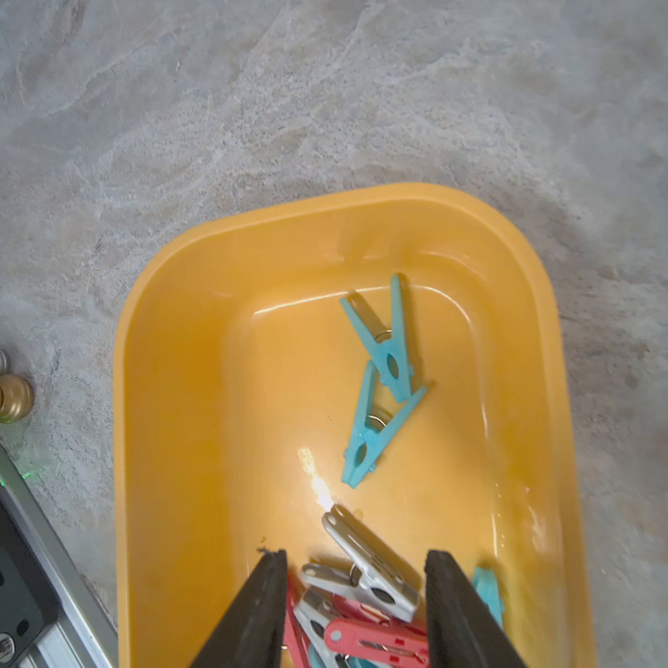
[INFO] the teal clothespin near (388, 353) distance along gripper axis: 3.9 inches
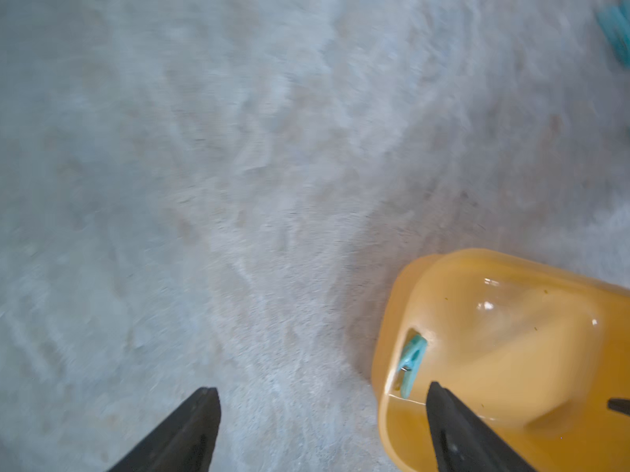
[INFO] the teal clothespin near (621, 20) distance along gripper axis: 9.1 inches
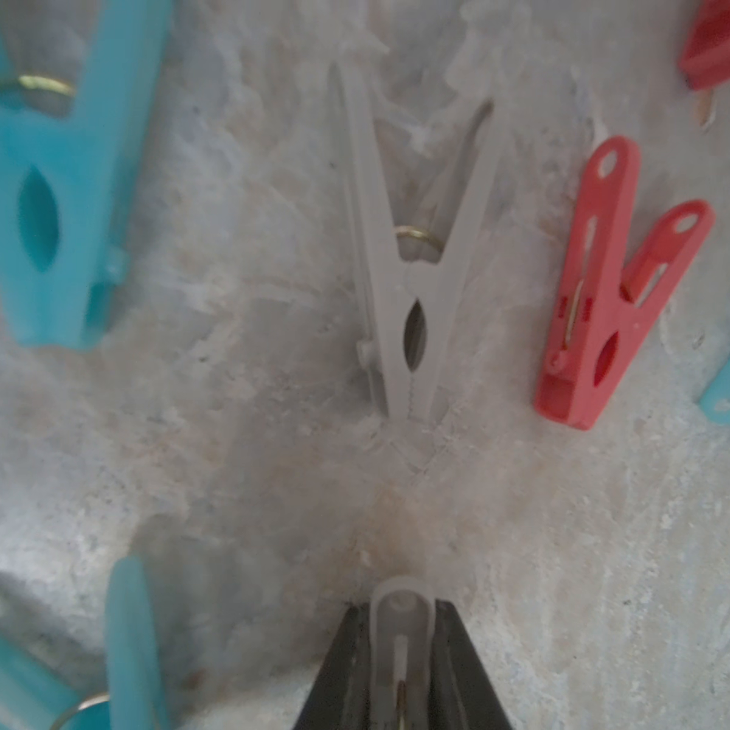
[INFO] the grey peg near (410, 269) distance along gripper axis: 0.3 inches
